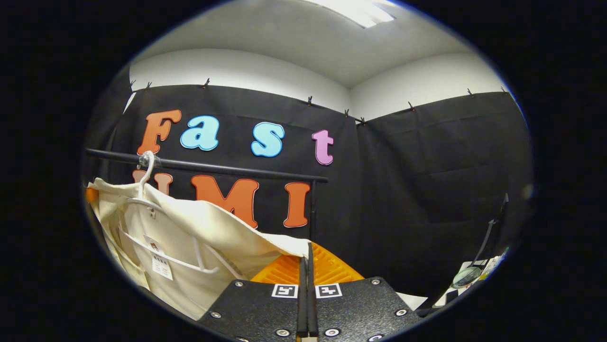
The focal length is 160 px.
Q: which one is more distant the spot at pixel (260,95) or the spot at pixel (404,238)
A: The spot at pixel (260,95)
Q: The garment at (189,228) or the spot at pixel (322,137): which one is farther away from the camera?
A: The spot at pixel (322,137)
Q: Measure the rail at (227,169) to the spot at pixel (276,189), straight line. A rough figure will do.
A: Around 55 centimeters
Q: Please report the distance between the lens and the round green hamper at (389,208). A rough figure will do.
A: This photo doesn't show any round green hamper.
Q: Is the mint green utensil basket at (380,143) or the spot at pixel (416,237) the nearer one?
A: I can't spot any mint green utensil basket.
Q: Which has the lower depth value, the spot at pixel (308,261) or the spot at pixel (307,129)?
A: The spot at pixel (308,261)
